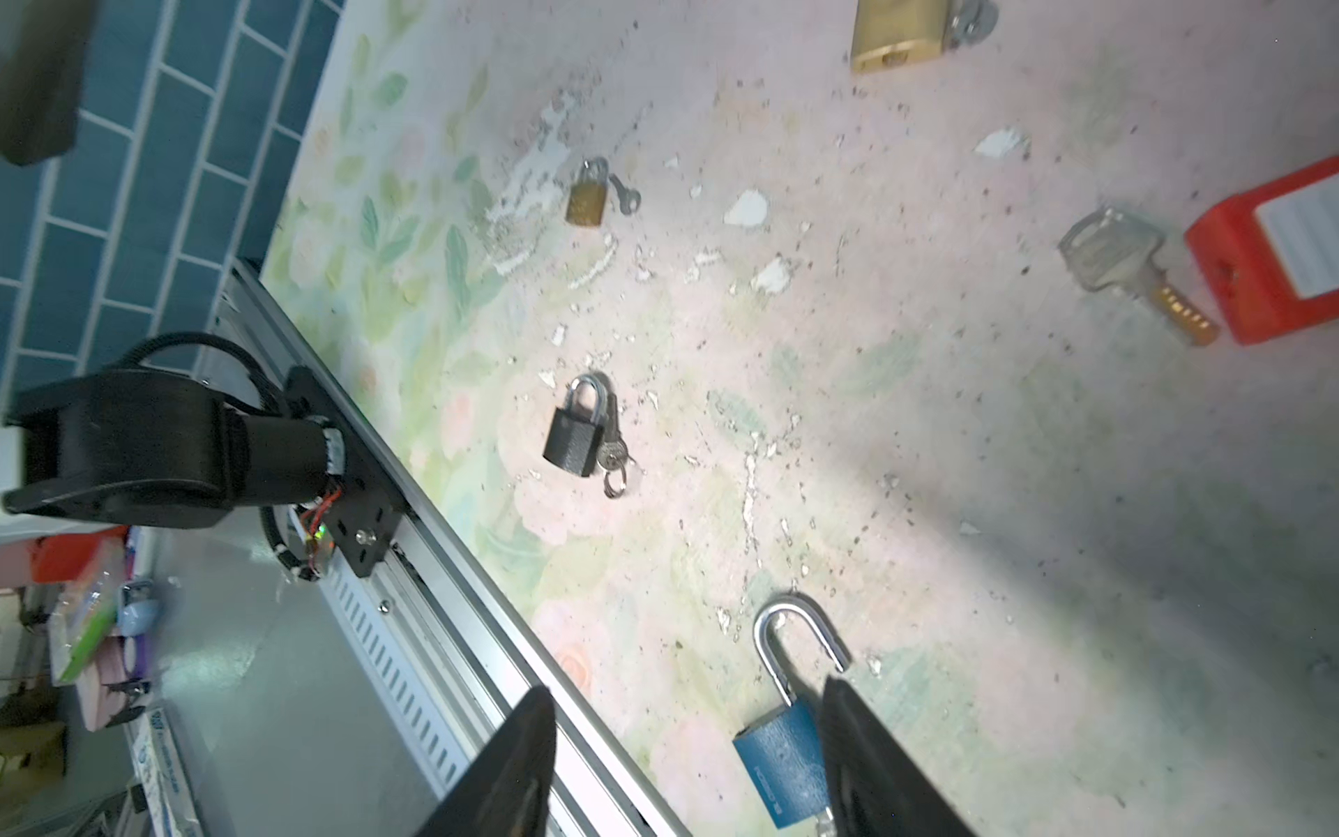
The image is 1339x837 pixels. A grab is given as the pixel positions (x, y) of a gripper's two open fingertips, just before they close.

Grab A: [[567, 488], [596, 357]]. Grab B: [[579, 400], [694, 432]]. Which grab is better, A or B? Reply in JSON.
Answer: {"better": "A", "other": "finger_hits_object"}

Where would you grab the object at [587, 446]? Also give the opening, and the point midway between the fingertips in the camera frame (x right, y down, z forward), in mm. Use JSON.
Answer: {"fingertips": [[582, 495], [598, 356]], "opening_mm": 73, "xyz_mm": [-50, -6, 262]}

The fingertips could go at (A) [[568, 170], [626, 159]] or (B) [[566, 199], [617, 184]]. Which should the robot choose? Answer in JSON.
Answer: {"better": "B", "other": "slips"}

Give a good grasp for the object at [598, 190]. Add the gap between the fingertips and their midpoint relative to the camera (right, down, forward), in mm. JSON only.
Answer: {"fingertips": [[563, 202], [620, 193]], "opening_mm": 43, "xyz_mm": [-52, -130, 273]}

